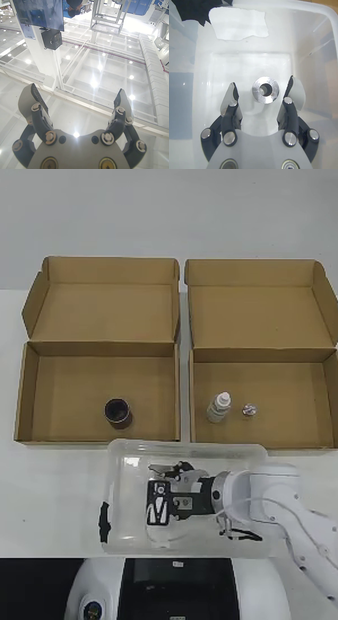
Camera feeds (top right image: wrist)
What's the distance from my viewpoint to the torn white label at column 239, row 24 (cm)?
approximately 10.3cm
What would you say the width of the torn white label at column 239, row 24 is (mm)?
approximately 70mm
